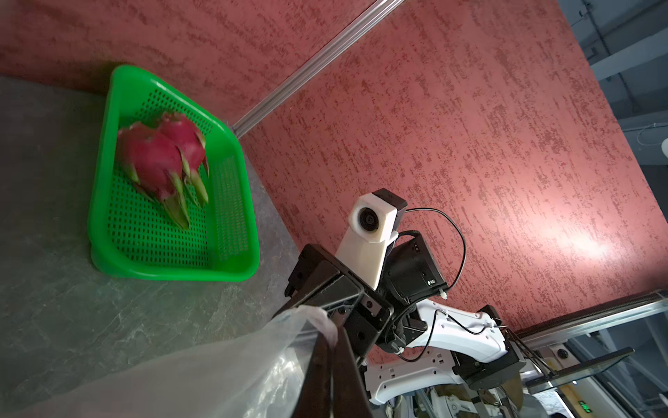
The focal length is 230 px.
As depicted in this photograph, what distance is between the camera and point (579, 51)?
59.2 cm

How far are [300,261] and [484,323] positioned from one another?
0.384 meters

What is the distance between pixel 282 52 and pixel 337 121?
0.242m

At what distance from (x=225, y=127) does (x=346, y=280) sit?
0.528 m

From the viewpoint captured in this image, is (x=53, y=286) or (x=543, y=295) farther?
(x=543, y=295)

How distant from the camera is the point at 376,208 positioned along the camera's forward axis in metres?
0.191

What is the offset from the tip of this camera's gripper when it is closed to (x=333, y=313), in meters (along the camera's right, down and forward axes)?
(0.001, 0.032, 0.101)

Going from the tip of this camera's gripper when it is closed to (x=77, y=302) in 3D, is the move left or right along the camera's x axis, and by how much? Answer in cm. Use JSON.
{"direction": "left", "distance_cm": 32.2}

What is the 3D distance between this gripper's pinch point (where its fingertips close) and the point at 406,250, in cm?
19.9

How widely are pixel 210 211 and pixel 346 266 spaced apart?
16.82 inches

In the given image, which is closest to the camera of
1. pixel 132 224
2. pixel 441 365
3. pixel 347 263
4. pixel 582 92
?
pixel 347 263

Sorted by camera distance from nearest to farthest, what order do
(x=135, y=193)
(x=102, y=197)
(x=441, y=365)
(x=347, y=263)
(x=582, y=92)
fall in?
1. (x=347, y=263)
2. (x=102, y=197)
3. (x=135, y=193)
4. (x=441, y=365)
5. (x=582, y=92)

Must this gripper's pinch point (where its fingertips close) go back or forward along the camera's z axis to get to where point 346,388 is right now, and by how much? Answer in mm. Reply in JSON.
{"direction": "back", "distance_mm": 30}

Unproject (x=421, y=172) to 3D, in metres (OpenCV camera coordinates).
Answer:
(0.280, -0.103, 0.733)

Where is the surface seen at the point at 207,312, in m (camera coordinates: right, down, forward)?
(-0.231, 0.183, 0.437)

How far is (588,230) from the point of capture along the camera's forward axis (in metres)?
0.650

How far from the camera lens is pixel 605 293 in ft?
2.184

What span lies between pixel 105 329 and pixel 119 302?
3.4 centimetres

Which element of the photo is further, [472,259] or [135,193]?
[472,259]

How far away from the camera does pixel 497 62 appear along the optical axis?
2.101 feet

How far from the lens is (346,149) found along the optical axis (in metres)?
0.780

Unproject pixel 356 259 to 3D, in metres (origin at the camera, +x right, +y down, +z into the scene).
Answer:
(0.023, 0.046, 0.223)

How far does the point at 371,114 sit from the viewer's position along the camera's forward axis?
74.4 centimetres

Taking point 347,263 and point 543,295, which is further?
point 543,295

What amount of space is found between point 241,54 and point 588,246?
1.037 metres

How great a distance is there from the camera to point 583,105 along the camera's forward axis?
1.995 feet

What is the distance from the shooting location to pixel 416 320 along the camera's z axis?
33.7cm
